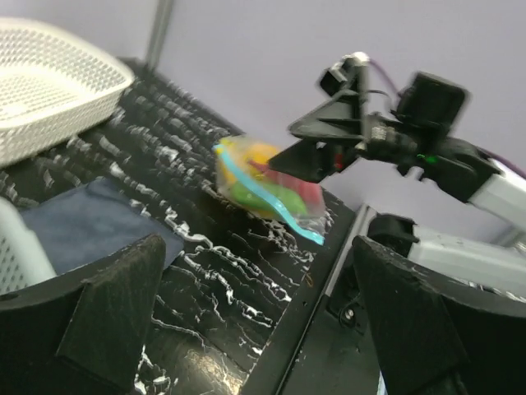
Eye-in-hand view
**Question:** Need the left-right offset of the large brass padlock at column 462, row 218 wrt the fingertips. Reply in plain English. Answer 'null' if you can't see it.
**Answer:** null

